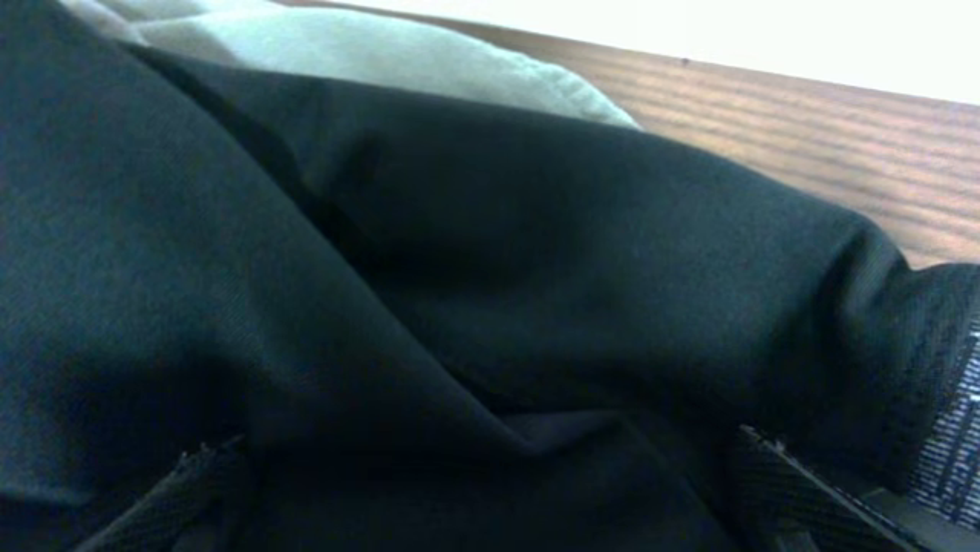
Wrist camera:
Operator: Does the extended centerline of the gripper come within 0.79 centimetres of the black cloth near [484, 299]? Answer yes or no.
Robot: No
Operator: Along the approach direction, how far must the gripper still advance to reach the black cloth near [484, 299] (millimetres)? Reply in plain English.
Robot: The fingertips would draw level with the black cloth near [484, 299] after a forward move of 28 millimetres.
